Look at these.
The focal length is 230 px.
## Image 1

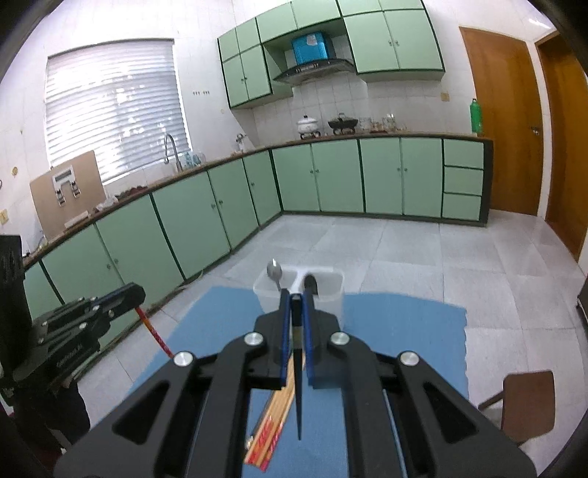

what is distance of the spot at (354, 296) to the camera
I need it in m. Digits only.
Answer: 0.48
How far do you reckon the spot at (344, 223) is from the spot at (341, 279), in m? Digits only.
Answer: 1.71
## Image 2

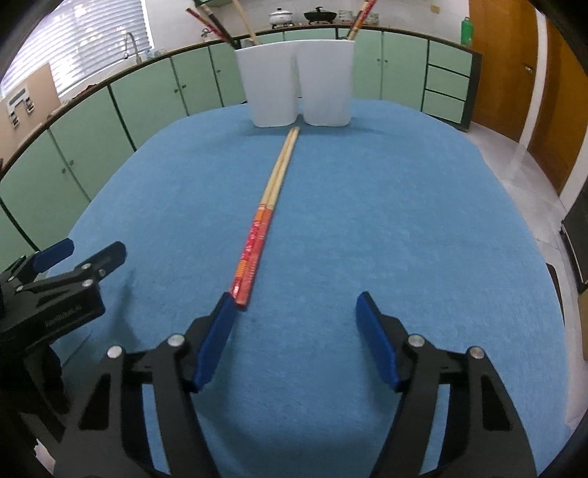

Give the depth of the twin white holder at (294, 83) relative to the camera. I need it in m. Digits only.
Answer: 0.24
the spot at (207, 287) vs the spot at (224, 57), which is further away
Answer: spot at (224, 57)
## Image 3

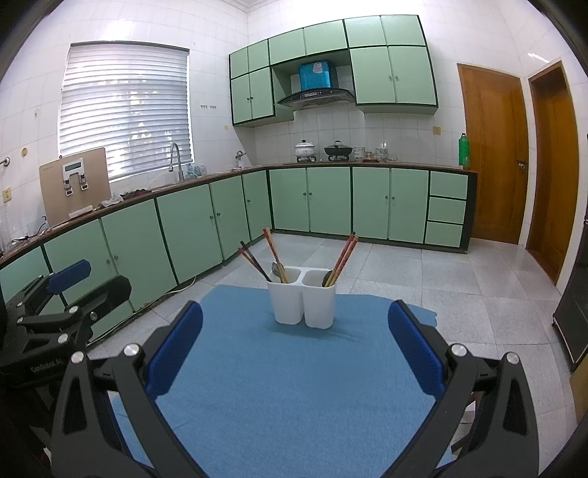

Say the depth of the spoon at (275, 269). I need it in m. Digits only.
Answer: 0.51
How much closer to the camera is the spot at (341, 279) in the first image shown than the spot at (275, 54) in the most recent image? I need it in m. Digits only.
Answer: 1.50
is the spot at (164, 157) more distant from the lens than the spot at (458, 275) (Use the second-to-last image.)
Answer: Yes
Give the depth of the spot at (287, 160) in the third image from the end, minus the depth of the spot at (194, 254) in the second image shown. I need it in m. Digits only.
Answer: 2.01
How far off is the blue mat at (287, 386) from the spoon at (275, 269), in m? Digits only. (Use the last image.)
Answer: 0.26
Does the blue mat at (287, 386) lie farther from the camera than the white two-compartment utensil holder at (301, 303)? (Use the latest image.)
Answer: No
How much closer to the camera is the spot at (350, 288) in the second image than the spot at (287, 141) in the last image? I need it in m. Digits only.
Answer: 2.58
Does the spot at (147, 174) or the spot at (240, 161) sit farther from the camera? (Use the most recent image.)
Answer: spot at (240, 161)
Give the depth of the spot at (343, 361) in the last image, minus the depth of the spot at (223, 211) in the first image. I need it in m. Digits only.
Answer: -1.36
